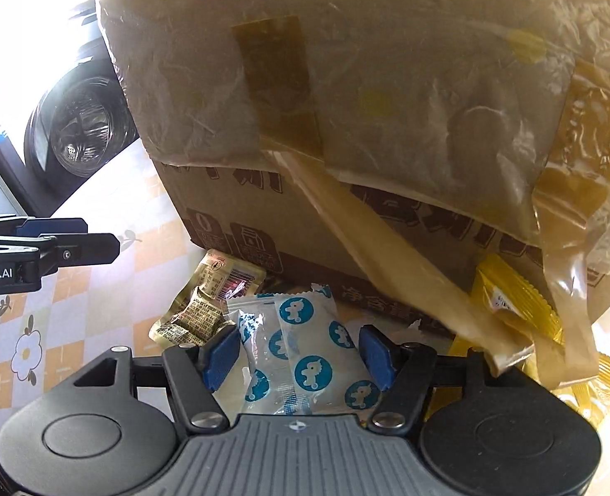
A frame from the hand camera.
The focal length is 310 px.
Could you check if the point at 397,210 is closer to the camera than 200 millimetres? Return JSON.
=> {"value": true}
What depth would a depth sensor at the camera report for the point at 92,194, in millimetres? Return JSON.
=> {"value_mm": 363}
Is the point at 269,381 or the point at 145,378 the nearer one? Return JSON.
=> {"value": "point at 145,378"}
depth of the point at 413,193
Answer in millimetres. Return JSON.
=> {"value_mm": 109}
